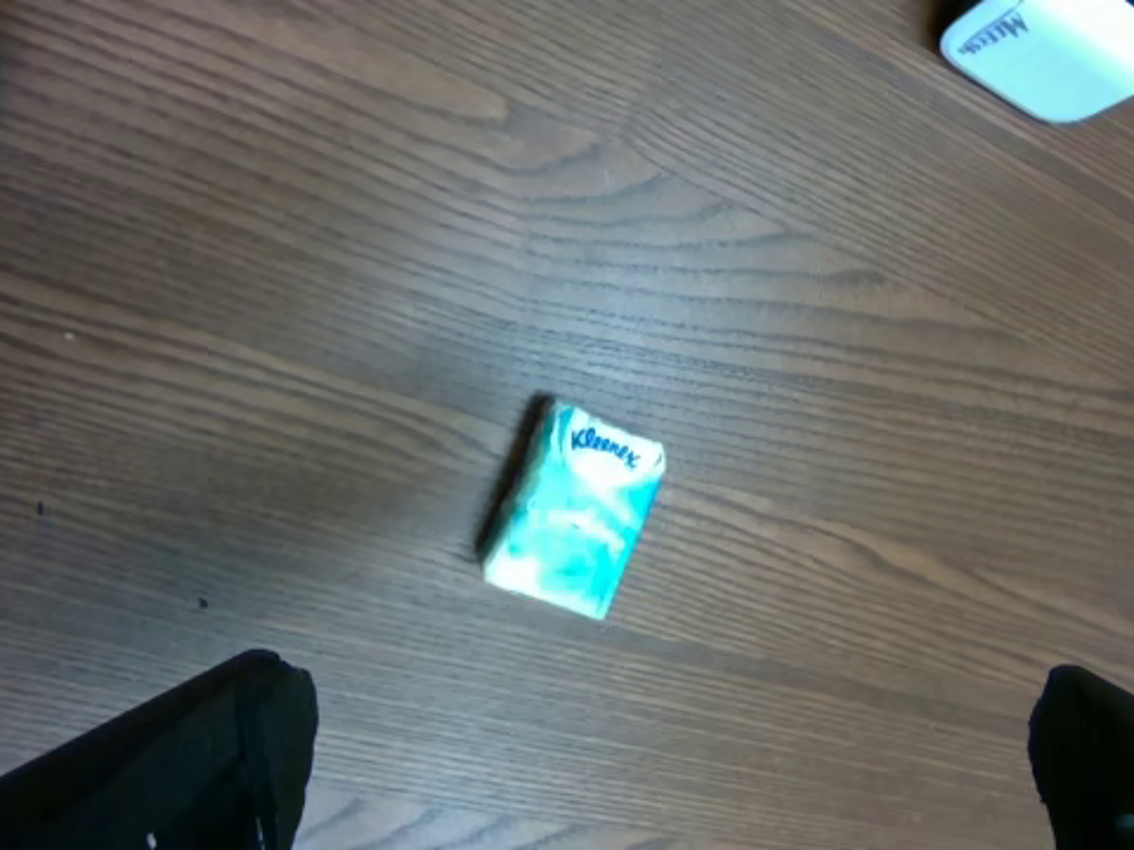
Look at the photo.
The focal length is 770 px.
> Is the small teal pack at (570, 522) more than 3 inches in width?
no
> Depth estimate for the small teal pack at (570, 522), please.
~296 millimetres
